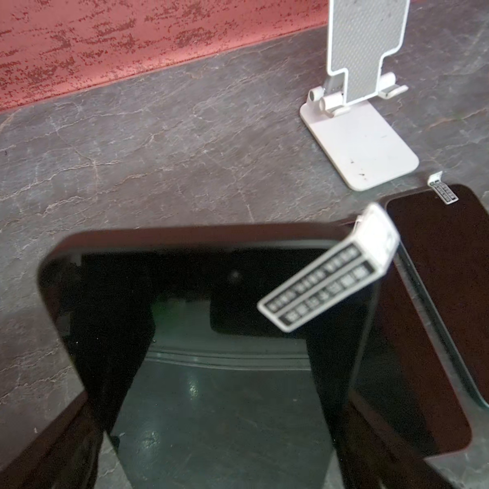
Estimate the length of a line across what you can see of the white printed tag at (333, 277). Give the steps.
Real span ≈ 2.9 cm
Endpoints: (277, 327), (394, 224)
Span in pixels = √((394 - 277)² + (327 - 224)²) = 156 px
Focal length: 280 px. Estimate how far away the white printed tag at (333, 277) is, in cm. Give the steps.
Distance from the camera = focal length · real span / span in pixels = 280 · 2.9 / 156 = 5.2 cm
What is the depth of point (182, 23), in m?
0.348
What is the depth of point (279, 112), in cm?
30.0
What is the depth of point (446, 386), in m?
0.173
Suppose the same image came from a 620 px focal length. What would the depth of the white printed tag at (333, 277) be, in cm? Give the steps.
Distance from the camera = focal length · real span / span in pixels = 620 · 2.9 / 156 = 11.5 cm
